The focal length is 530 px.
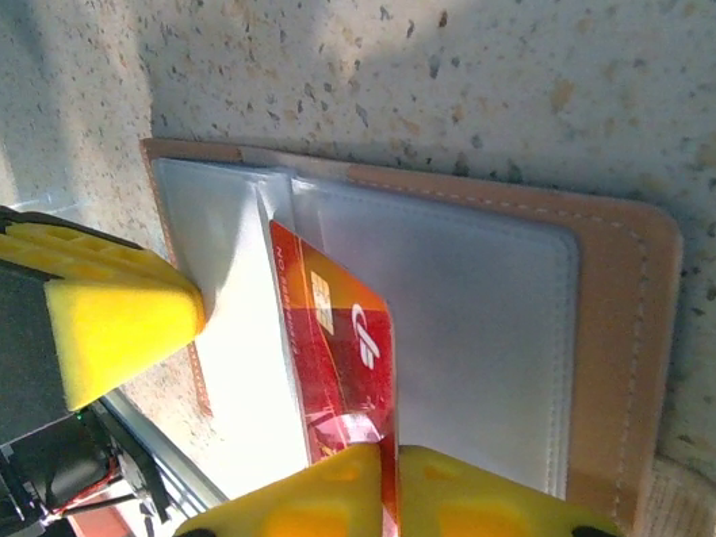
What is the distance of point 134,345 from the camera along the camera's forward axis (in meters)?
0.15

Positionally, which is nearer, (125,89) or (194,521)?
(194,521)

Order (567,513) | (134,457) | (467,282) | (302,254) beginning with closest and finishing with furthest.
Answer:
(567,513)
(467,282)
(302,254)
(134,457)

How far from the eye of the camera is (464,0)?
2.94 inches

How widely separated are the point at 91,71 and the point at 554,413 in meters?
0.19

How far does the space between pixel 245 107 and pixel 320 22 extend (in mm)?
35

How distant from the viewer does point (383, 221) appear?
0.10 metres

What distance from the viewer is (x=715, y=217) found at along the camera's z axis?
61mm

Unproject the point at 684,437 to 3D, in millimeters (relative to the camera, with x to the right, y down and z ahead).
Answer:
(48, 25, 75)

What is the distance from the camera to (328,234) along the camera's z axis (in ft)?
0.38

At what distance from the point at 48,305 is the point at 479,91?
113 millimetres

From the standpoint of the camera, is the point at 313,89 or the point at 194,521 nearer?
the point at 194,521

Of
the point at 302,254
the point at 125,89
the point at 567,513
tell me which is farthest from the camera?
the point at 125,89

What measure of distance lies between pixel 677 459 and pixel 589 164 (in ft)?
0.15

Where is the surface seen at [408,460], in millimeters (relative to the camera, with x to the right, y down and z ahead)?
(8, 30, 81)

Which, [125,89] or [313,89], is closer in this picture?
[313,89]

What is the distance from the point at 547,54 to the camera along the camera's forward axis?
0.226 ft

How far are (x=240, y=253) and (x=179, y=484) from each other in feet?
0.92

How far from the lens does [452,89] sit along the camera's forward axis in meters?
0.08

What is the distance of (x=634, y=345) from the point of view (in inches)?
2.82

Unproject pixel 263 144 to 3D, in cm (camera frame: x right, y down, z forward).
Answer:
(-2.2, -2.9, 12.6)

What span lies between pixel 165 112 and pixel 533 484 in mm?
138

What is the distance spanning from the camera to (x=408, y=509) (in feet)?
0.22
